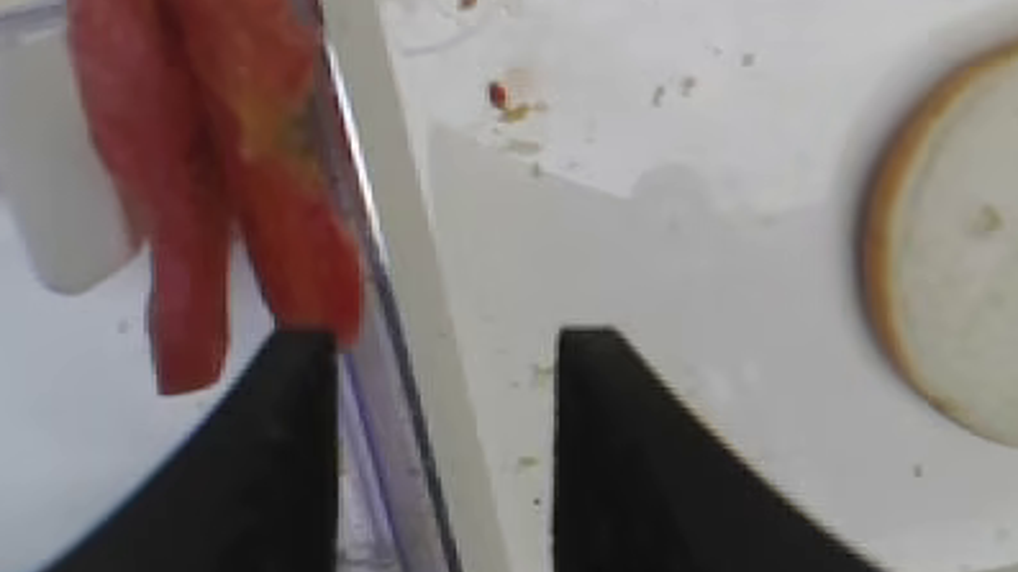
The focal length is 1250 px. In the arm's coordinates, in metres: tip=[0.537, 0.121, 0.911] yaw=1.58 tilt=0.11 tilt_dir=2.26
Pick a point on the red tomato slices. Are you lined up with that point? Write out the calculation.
Red tomato slices: pixel (219, 88)
Going straight down, the gripper lands at: (382, 78)
Offset right in the image ≈ -0.028 m
Offset up in the image ≈ 0.009 m
Image right, in the arm's axes = (cos(yaw), sin(yaw)) = (cos(1.58), sin(1.58)) = (-0.009, 1.000)
Image up, in the arm's axes = (-sin(yaw), cos(yaw)) = (-1.000, -0.009)
Move = offset right * image right + offset up * image up = -0.028 * (-0.009, 1.000) + 0.009 * (-1.000, -0.009) = (-0.009, -0.028) m
Goal = tip + move = (0.537, 0.121) + (-0.009, -0.028) = (0.528, 0.093) m
Distance to move = sqrt((-0.009)^2 + (-0.028)^2) = 0.029 m
Lined up (within 0.02 m)? 0.029 >= 0.02, so no
